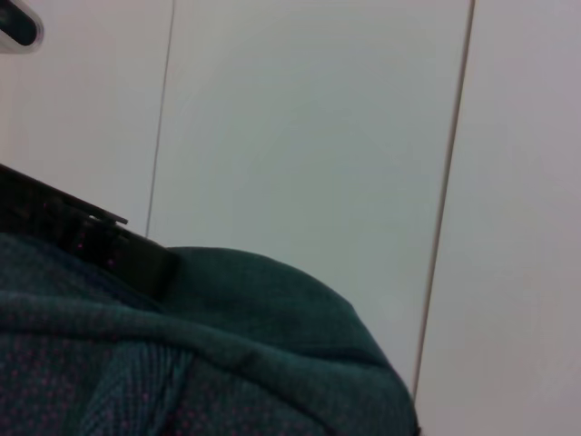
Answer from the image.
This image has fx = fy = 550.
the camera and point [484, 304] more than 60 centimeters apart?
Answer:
Nope.
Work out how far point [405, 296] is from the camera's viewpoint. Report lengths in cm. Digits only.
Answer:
44.2
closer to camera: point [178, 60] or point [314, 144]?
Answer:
point [314, 144]
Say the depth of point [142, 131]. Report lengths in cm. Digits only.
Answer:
67.1
